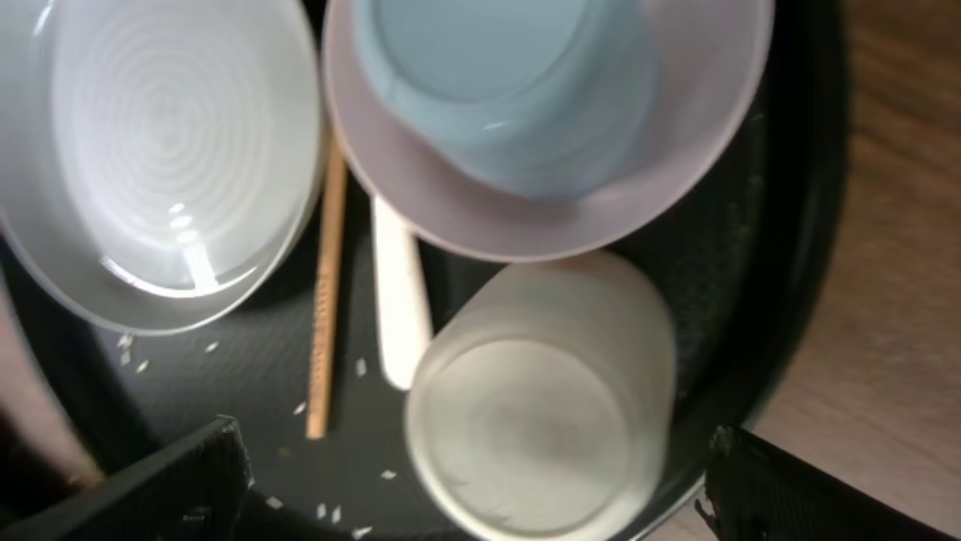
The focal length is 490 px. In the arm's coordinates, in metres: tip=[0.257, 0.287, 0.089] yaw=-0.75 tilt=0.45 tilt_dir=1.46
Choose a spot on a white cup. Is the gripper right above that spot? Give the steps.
White cup: at (542, 398)
Spot straight below the gripper: (490, 425)
Gap right in the picture: about 0.012 m
Gap up in the picture: about 0.007 m
Picture right, in the arm's axes = (cos(yaw), sin(yaw)) = (cos(-0.75), sin(-0.75)) = (0.732, -0.682)
Picture up, in the arm's axes = (-sin(yaw), cos(yaw)) = (0.682, 0.732)
Move = gap right * picture right + gap up * picture up = 0.012 * (0.732, -0.682) + 0.007 * (0.682, 0.732) = (0.014, -0.003) m
New position = tip + move = (0.257, 0.287) + (0.014, -0.003) = (0.271, 0.284) m
Distance to move = sqrt(0.014^2 + (-0.003)^2) = 0.014 m
Lined up (within 0.02 m)? 0.014 < 0.02, so yes
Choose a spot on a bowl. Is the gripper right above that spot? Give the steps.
Bowl: at (496, 226)
Spot straight below the gripper: (490, 425)
Gap right in the picture: about -0.013 m
Gap up in the picture: about 0.044 m
Picture right, in the arm's axes = (cos(yaw), sin(yaw)) = (cos(-0.75), sin(-0.75)) = (0.732, -0.682)
Picture up, in the arm's axes = (-sin(yaw), cos(yaw)) = (0.682, 0.732)
Move = gap right * picture right + gap up * picture up = -0.013 * (0.732, -0.682) + 0.044 * (0.682, 0.732) = (0.020, 0.041) m
New position = tip + move = (0.257, 0.287) + (0.020, 0.041) = (0.277, 0.328) m
Distance to move = sqrt(0.020^2 + 0.041^2) = 0.046 m
Lined up (within 0.02 m)? 0.046 >= 0.02, so no
